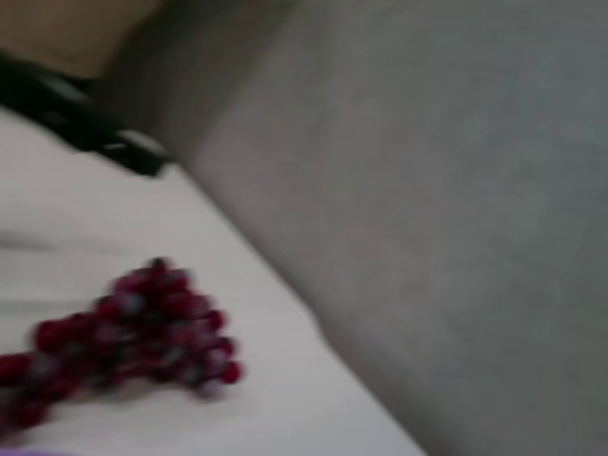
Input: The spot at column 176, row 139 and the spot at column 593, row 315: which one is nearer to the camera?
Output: The spot at column 593, row 315.
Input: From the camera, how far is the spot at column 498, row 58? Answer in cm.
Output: 58.5 centimetres.
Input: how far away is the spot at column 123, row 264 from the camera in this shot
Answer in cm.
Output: 52.2 centimetres.
